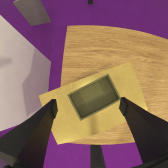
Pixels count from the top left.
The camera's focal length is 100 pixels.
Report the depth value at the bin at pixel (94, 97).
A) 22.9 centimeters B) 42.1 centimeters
B
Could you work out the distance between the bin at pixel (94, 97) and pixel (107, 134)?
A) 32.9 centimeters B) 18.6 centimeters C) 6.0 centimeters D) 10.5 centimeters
B
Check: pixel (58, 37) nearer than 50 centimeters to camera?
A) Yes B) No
B
